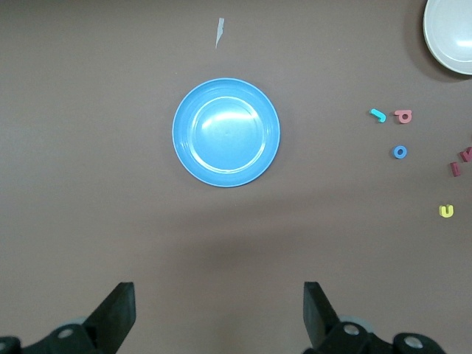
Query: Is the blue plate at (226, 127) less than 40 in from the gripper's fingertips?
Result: Yes.
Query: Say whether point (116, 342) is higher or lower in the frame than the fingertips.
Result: Lower.
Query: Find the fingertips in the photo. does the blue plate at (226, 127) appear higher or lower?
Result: Higher.
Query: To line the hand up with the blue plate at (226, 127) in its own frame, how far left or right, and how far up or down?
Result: 0.5 in to the left / 5.1 in up.
